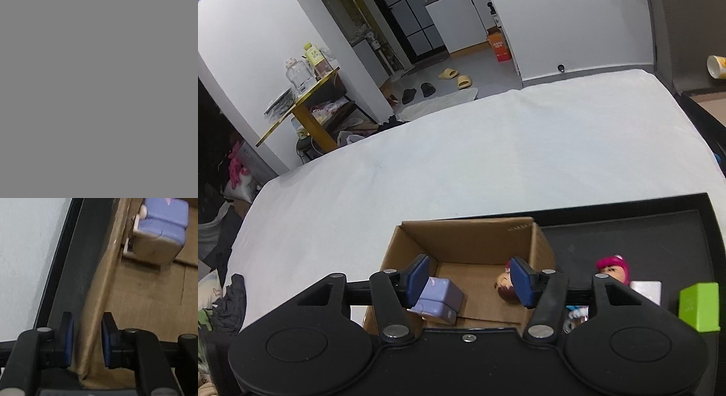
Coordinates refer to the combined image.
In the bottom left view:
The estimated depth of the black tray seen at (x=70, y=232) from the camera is 21.2 centimeters.
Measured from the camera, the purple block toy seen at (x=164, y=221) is 17.3 centimeters away.
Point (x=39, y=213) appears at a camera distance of 22.4 centimeters.
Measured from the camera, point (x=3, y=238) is 21.3 centimeters away.
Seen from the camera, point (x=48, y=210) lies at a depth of 22.5 centimeters.
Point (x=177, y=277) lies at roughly 21.0 centimeters from the camera.
